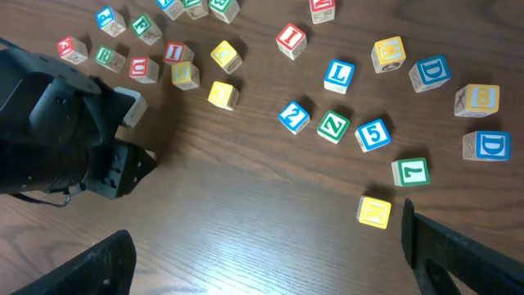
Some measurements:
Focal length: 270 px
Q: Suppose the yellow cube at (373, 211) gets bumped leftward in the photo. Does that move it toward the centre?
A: Yes
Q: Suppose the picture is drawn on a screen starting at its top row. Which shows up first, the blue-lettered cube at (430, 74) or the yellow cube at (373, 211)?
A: The blue-lettered cube
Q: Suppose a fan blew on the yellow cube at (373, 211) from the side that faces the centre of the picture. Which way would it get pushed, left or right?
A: Right
